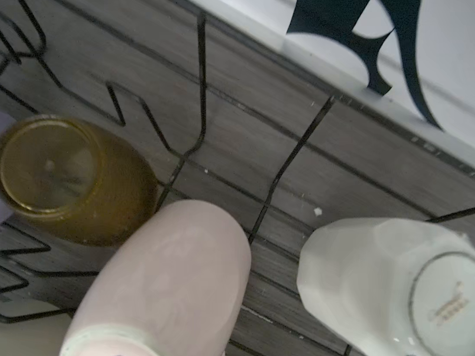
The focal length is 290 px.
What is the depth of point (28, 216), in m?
0.137
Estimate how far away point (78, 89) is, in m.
0.247
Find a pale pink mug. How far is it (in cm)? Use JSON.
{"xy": [161, 304], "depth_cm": 11.7}
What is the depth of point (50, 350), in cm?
16.6
